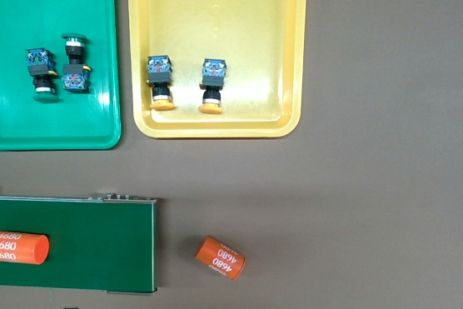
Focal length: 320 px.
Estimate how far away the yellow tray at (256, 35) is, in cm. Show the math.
Real span ≈ 26.3 cm
Edge pixels: (132, 69), (301, 69)
Span in pixels = 301 - 132 = 169 px
Distance = focal length * real span / span in pixels = 320 * 26.3 / 169 = 49.8 cm
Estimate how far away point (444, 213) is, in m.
0.549
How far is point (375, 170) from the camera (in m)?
0.542
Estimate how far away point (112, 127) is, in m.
0.537
